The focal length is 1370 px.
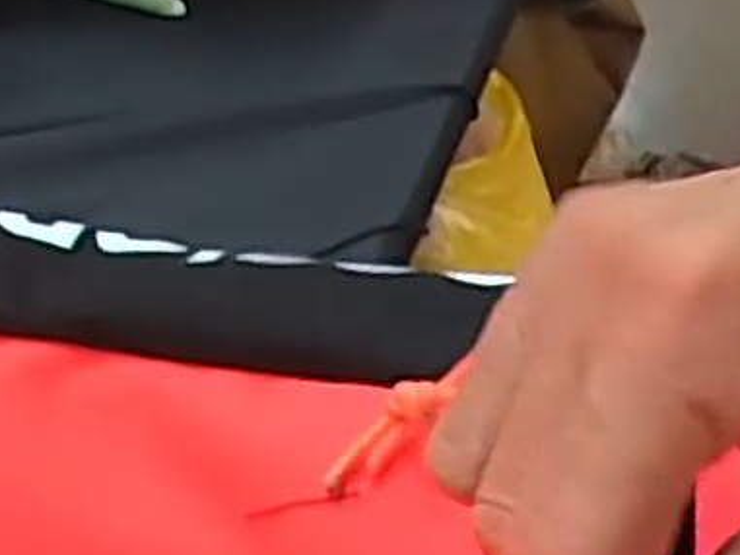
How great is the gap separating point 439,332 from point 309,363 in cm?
3.5

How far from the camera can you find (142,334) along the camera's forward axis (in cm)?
35.7

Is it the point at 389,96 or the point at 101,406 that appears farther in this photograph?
the point at 389,96

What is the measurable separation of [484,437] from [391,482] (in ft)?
0.300

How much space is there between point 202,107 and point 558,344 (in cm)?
31.2

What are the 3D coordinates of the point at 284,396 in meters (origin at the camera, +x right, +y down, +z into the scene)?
(-0.022, 0.030, 0.344)

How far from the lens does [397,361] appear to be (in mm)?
344

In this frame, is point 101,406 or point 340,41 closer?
point 101,406

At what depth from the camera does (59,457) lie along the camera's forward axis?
33.6 centimetres

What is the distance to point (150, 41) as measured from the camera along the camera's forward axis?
55.5 centimetres

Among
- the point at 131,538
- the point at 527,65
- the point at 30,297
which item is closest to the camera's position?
the point at 131,538

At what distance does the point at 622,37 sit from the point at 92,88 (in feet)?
2.384

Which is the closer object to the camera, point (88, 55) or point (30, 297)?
point (30, 297)

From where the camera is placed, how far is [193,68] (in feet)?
1.742

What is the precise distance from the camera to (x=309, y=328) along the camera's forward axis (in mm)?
353

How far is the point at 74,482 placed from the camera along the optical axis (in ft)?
1.095

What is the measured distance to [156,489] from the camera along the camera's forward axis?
333 millimetres

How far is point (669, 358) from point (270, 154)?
0.312 meters

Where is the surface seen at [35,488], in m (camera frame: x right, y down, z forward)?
(-0.082, 0.052, 0.333)

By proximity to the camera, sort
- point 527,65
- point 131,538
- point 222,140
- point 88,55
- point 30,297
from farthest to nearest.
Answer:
point 527,65, point 88,55, point 222,140, point 30,297, point 131,538

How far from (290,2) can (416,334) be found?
0.276m

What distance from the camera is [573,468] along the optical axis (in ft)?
0.642

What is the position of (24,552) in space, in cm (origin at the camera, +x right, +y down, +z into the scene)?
(-8.3, 6.6, 32.7)
